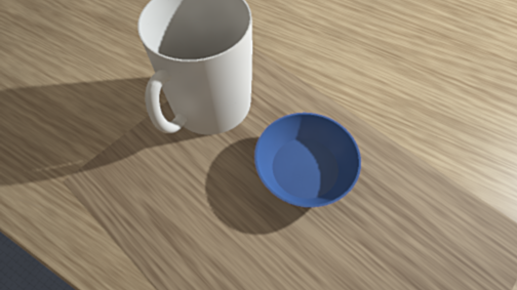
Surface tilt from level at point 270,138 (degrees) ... 59 deg
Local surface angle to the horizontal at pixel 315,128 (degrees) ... 55 deg
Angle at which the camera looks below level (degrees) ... 61 deg
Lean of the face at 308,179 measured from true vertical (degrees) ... 90 deg
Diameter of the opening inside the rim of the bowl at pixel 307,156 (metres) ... 0.09 meters
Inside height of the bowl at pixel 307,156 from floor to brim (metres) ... 0.02 meters
